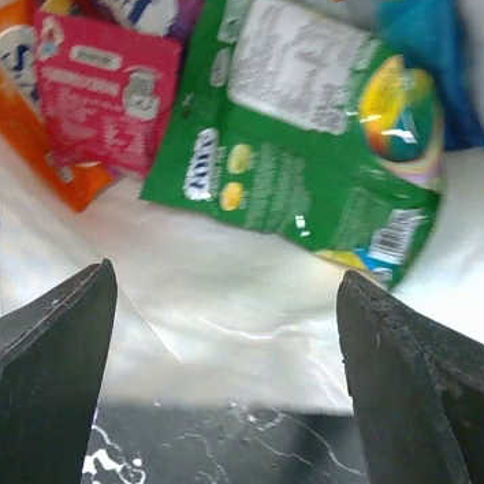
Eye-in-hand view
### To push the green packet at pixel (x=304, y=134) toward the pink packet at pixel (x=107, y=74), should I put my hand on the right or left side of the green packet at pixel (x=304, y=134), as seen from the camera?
Right.

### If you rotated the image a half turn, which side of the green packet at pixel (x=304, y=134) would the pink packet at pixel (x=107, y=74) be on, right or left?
Right.

